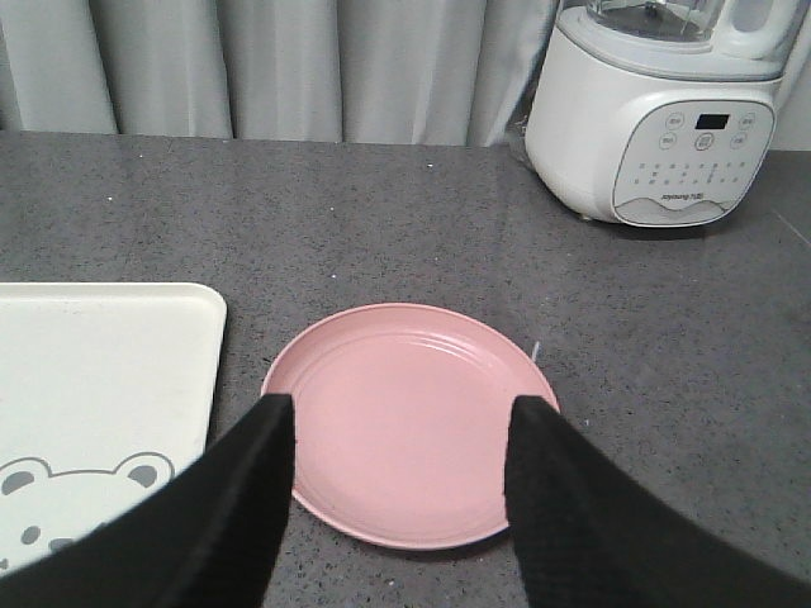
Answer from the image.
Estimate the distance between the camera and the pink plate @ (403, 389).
About 44.9 cm.

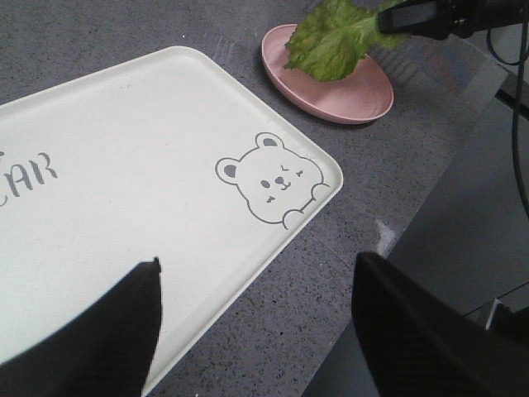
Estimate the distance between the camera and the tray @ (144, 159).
About 39.1 cm.

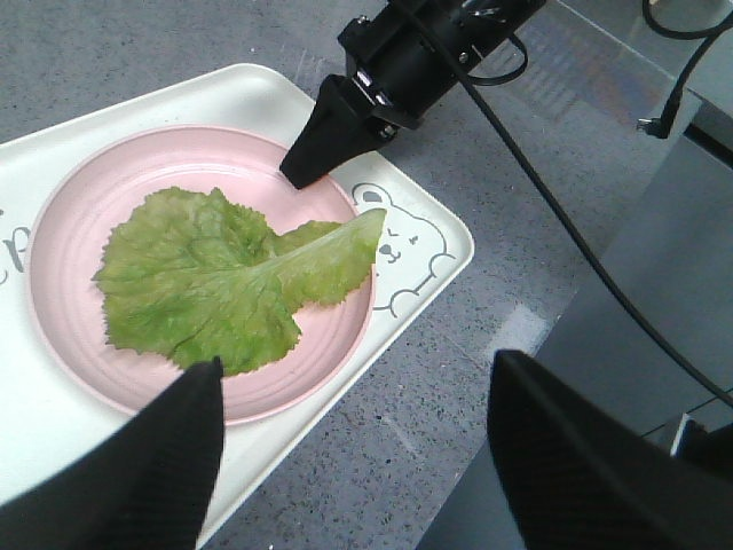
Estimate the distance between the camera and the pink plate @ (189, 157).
About 42.3 cm.

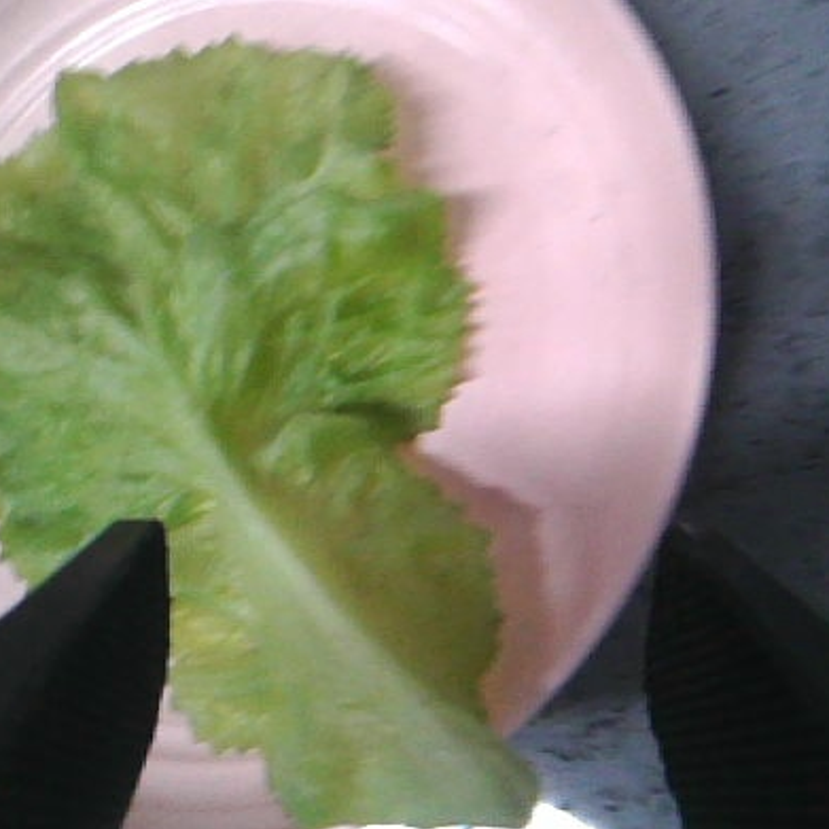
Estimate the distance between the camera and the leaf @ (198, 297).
About 20.8 cm.

